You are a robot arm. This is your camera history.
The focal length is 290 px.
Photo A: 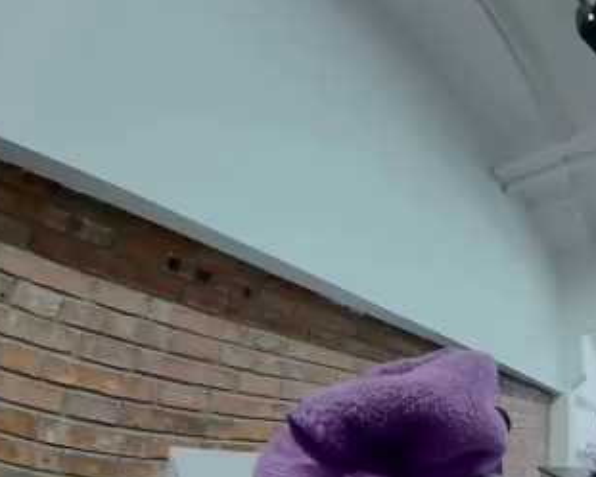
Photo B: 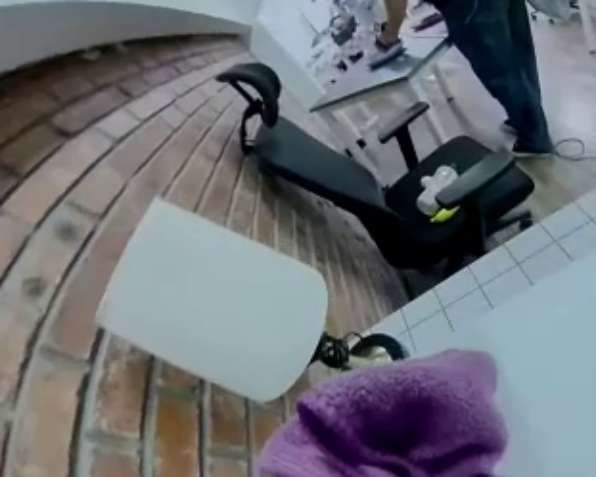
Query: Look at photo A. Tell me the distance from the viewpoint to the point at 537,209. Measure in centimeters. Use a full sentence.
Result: From where the picture was taken, the point at 537,209 is about 222.4 cm away.
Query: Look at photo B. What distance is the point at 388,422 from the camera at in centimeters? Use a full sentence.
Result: The estimated depth of the point at 388,422 from the camera is 7.6 cm.
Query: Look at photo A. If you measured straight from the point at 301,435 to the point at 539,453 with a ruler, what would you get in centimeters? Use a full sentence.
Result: The vector from the point at 301,435 to the point at 539,453 has a length of 284.6 cm.
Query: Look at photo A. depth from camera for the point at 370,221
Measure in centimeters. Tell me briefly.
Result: The point at 370,221 sits 94.2 cm from the camera.
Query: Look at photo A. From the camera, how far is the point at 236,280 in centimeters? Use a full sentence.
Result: Seen from the camera, the point at 236,280 lies at a depth of 80.2 cm.
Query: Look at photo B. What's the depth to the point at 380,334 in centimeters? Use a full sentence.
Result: Looking through the camera, the point at 380,334 is about 43.9 cm away.
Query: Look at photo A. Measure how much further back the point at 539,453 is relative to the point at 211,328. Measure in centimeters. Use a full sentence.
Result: Along the optical axis, the point at 539,453 is offset behind the point at 211,328 by 64.6 cm.
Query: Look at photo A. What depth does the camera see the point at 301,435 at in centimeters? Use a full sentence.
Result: From where the picture was taken, the point at 301,435 is about 8.0 cm away.
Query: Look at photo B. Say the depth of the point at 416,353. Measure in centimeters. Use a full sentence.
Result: The z-distance from the camera to the point at 416,353 is 38.8 cm.
